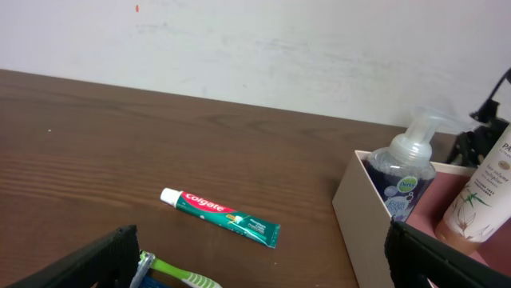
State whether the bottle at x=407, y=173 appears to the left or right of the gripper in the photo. Right
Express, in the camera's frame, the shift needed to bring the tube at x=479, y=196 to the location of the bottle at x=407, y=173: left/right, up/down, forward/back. Left 0.093 m; up 0.029 m; back 0.014 m
